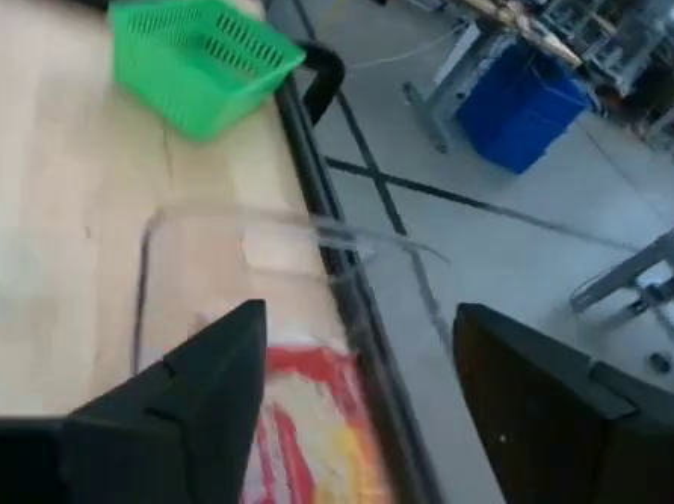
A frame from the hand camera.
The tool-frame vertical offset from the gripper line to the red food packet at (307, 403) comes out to twelve centimetres down.
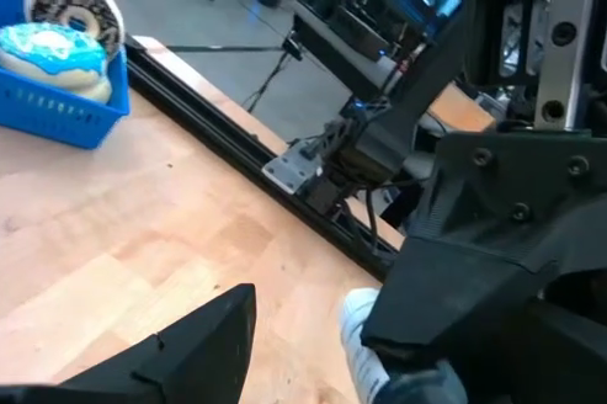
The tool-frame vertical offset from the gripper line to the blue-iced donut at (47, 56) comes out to eight centimetres up.
